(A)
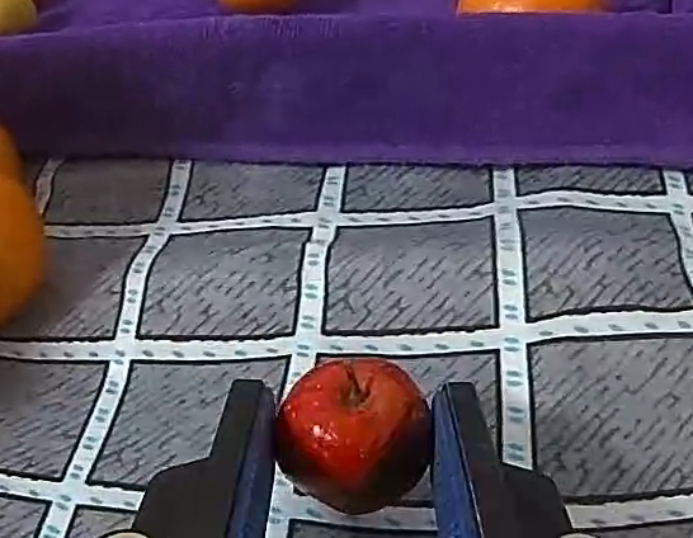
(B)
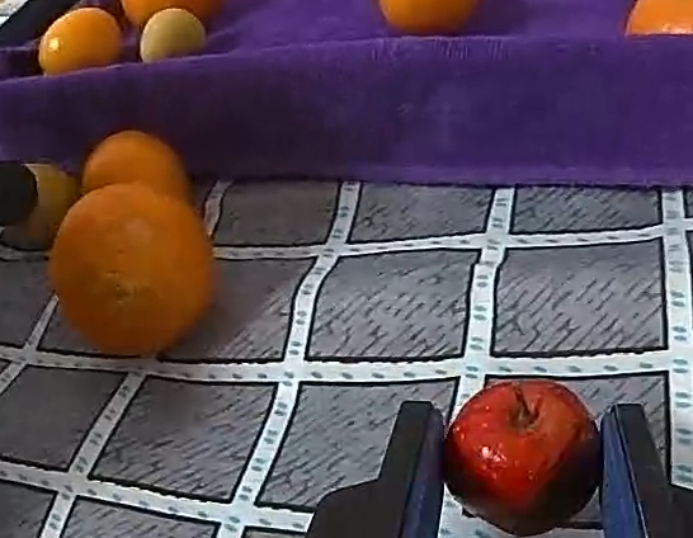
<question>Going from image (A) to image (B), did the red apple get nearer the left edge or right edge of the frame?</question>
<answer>Right edge</answer>
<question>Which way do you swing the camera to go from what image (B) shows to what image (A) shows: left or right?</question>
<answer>Right</answer>
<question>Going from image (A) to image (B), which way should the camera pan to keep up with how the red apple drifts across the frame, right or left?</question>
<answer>Right</answer>
